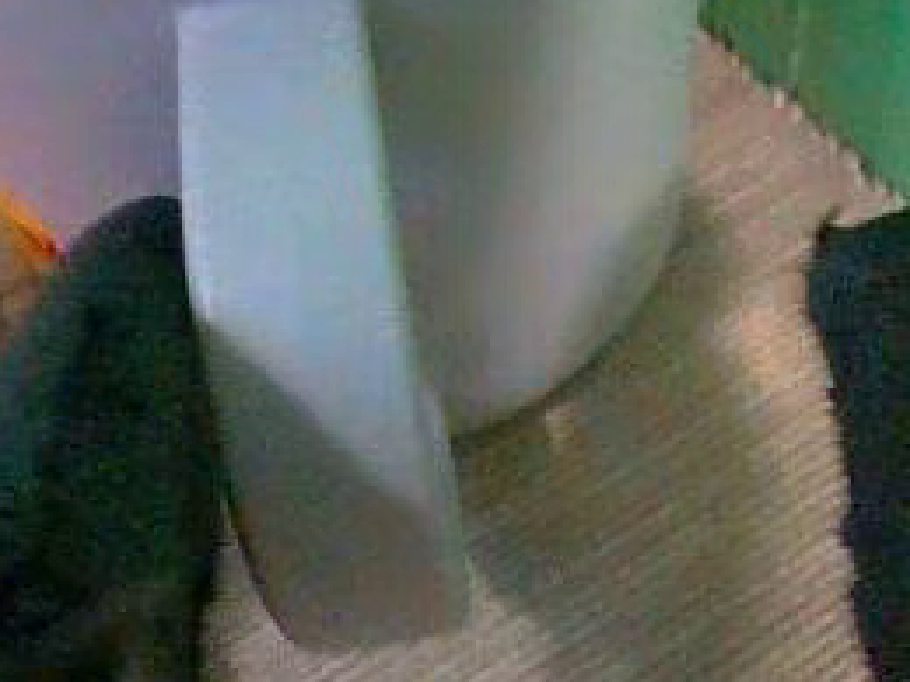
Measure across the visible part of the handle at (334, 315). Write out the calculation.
Real span ~ 1.2 cm
Opposite edges: (203, 340), (406, 302)
Apparent span = sqrt((406 - 203)**2 + (340 - 302)**2) = 207 px
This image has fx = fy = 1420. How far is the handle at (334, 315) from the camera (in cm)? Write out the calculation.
Depth = focal length * real span / apparent span = 1420 * 1.2 / 207 = 8.2 cm
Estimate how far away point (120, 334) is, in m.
0.077
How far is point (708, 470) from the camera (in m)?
0.144
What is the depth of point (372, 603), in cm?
8.5
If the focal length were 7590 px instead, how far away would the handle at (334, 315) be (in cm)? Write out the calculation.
Depth = focal length * real span / apparent span = 7590 * 1.2 / 207 = 44.0 cm
